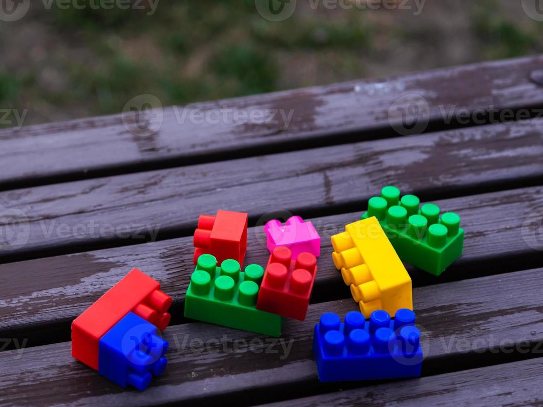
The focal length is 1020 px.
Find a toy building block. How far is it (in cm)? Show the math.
Location: (367, 347)
Edges: (313, 349), (419, 344)
Span in the image = sqrt((419 - 313)^2 + (349 - 344)^2) = 106 px
Physical span: about 6.1 cm
Depth = focal length * physical span / span in the image = 1020 * 6.1 / 106 = 58.7 cm
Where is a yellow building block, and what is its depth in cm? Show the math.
Location: (371, 268)
Edges: (347, 224), (396, 312)
Span in the image = sqrt((396 - 347)^2 + (312 - 224)^2) = 101 px
Physical span: about 6.0 cm
Depth = focal length * physical span / span in the image = 1020 * 6.0 / 101 = 60.6 cm
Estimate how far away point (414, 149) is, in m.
0.731
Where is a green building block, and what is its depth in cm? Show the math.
Location: (418, 230)
Edges: (372, 197), (457, 257)
Span in the image = sqrt((457 - 372)^2 + (257 - 197)^2) = 104 px
Physical span: about 6.5 cm
Depth = focal length * physical span / span in the image = 1020 * 6.5 / 104 = 63.8 cm
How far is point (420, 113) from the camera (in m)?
0.760
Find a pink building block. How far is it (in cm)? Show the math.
Location: (293, 236)
Edges: (264, 229), (319, 242)
Span in the image = sqrt((319 - 264)^2 + (242 - 229)^2) = 57 px
Physical span: about 3.6 cm
Depth = focal length * physical span / span in the image = 1020 * 3.6 / 57 = 64.4 cm
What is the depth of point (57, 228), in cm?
68.5
